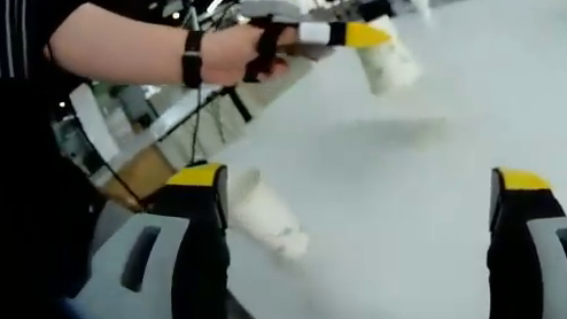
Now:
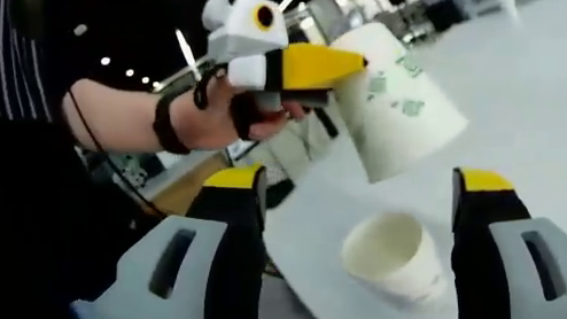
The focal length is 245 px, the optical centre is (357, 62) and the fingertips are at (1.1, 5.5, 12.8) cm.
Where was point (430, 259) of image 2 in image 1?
[274, 207]
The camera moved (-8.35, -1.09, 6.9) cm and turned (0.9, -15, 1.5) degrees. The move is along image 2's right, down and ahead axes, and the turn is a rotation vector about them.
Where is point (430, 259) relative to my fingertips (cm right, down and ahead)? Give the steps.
In image 1: (274, 207)
Lens distortion: too large to triangulate
Depth ≈ 14.7 cm
Right of the camera ≈ 6.1 cm
Down from the camera ≈ 16.4 cm
Offset = (right, down, depth) − fingertips = (6.1, 16.4, 14.7) − (1.1, 5.5, 12.8) = (5.0, 10.9, 1.9) cm
If I closed now, would that point be between the fingertips? no
